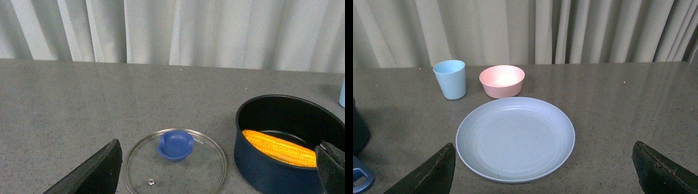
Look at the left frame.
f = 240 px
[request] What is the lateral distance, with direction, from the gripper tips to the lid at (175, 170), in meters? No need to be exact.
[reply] left: 0.04 m
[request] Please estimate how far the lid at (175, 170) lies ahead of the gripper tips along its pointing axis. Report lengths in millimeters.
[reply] about 208 mm
